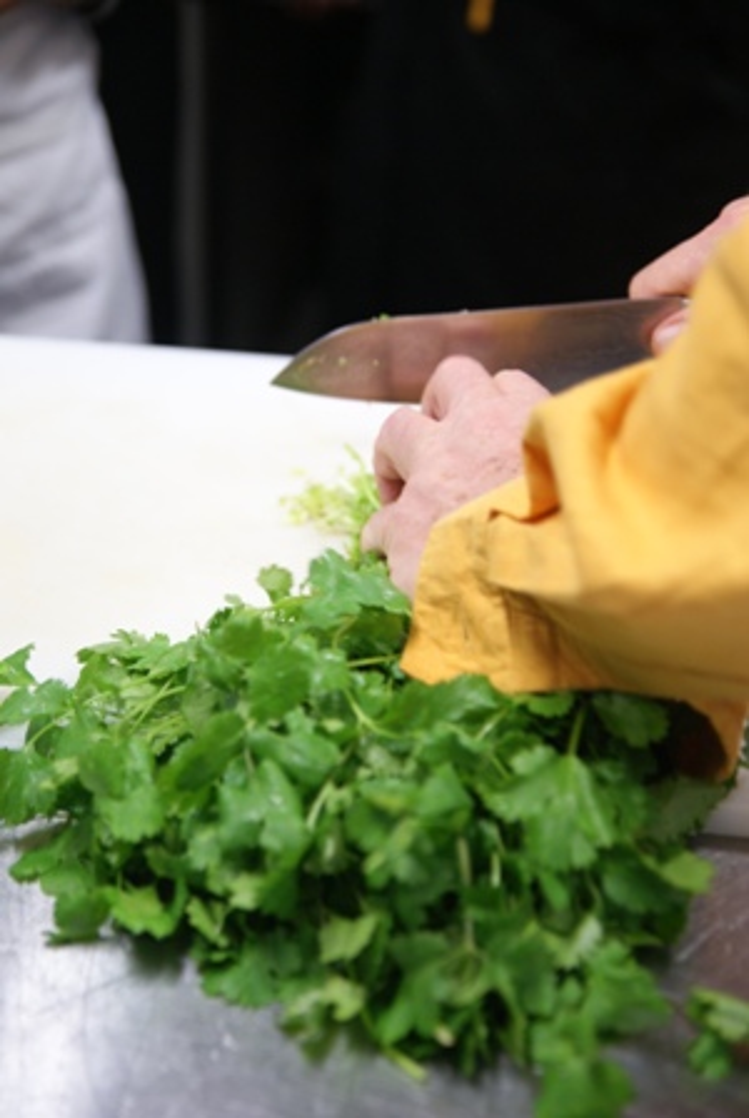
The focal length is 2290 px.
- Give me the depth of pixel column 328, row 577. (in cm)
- Close to 98.9 centimeters.
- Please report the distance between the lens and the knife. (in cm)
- Looks like 119.0 centimeters.
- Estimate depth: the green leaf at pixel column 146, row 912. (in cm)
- 91.0 centimeters from the camera.
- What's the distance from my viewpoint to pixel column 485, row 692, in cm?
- It's 91.9 centimeters away.
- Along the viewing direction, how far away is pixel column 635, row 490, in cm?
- Depth: 84.9 centimeters.
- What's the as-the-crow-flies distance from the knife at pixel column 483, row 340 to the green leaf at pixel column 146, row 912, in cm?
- My estimate is 40.6 centimeters.
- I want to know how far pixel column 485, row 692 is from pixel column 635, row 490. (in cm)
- Looks like 11.7 centimeters.
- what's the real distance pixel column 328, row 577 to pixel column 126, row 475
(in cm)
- About 26.1 centimeters.
